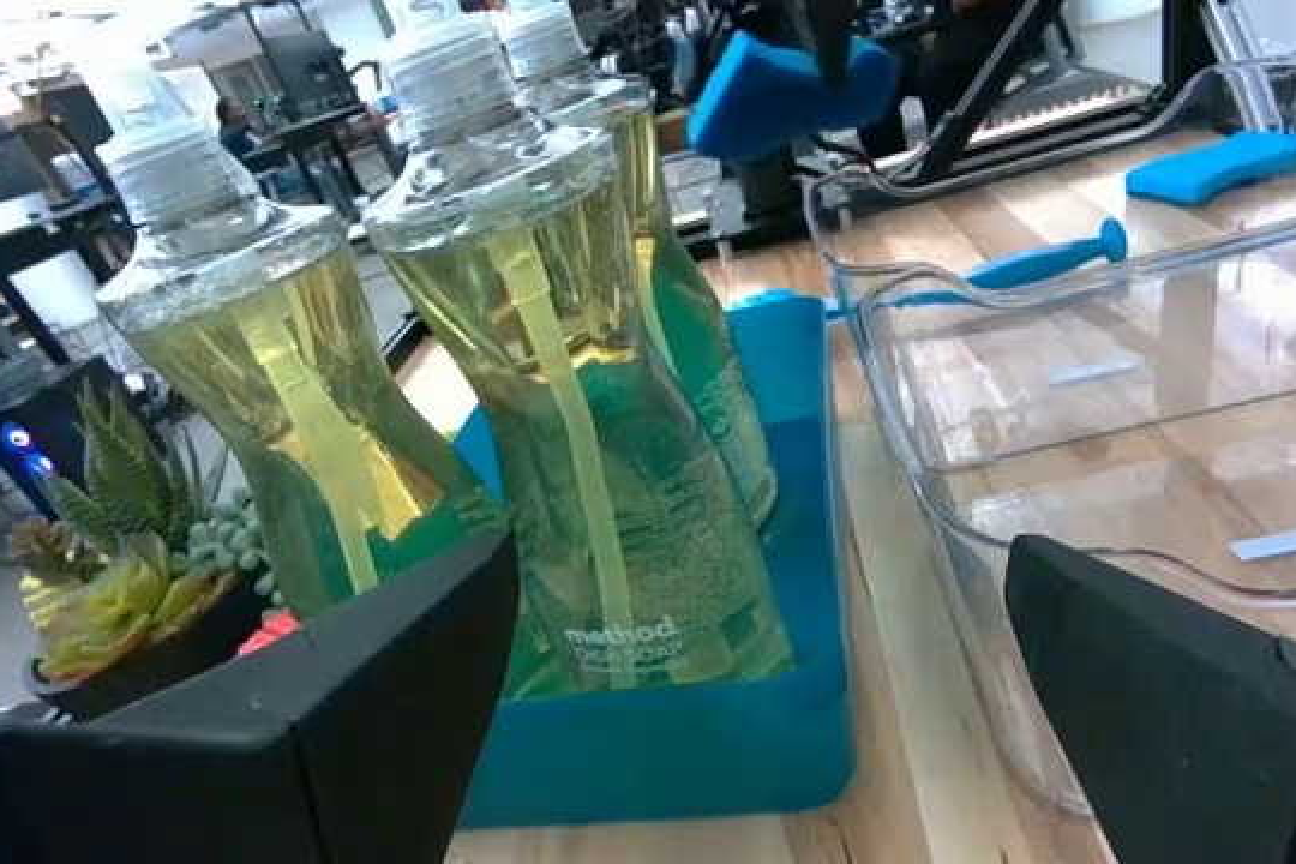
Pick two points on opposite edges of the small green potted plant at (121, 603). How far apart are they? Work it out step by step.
Real size ~ 12.4 cm
Edges: (67, 709), (196, 460)
Size in pixels = sqrt((196 - 67)**2 + (709 - 460)**2) = 280 px
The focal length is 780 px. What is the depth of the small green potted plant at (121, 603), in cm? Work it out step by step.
Depth = focal length * real size / size in pixels = 780 * 12.4 / 280 = 34.5 cm
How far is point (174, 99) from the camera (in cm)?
19.7
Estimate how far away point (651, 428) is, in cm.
21.1
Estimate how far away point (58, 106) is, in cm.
360.1
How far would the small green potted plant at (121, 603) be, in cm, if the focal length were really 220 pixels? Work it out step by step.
Depth = focal length * real size / size in pixels = 220 * 12.4 / 280 = 9.7 cm
